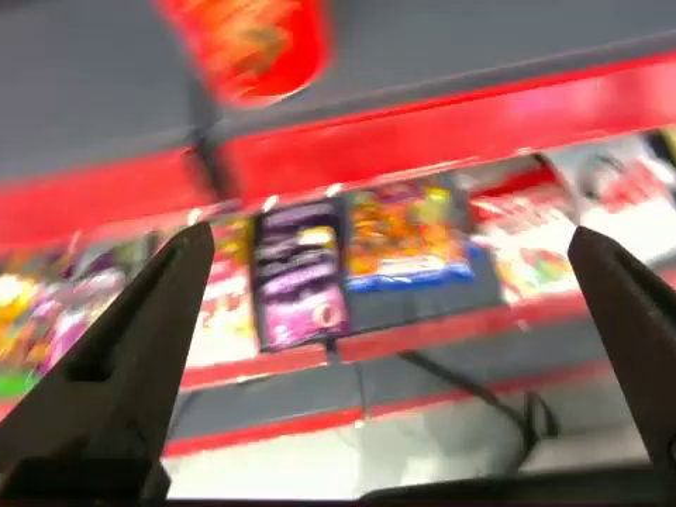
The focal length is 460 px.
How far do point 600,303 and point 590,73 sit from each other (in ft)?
0.512

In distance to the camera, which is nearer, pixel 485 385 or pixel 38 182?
pixel 38 182

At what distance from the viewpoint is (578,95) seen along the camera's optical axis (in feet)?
0.721

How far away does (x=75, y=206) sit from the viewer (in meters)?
0.250

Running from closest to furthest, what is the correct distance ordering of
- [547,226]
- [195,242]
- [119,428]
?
1. [119,428]
2. [195,242]
3. [547,226]

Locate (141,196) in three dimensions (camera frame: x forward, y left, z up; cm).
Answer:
(24.8, 10.3, 3.0)

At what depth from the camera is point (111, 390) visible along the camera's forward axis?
0.252ft

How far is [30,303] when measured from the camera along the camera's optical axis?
683 mm

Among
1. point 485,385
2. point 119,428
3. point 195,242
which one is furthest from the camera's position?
point 485,385

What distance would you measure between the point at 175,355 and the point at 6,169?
0.204 meters

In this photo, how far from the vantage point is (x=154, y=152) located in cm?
23.4

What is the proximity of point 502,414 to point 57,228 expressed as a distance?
37.16 inches

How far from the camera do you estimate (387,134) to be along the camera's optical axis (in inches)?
8.99

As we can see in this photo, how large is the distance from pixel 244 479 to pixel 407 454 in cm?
34.9

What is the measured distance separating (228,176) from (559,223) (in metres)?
0.478

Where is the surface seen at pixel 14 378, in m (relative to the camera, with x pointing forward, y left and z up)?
(0.646, 0.441, -0.171)

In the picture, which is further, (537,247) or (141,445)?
(537,247)

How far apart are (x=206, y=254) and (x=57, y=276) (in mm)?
670

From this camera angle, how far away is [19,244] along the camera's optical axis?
26.4 cm

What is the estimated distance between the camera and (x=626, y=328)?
0.098m

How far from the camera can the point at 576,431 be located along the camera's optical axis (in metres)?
0.970

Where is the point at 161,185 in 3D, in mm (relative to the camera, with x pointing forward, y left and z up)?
(244, 91, 35)

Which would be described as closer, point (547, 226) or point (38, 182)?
point (38, 182)
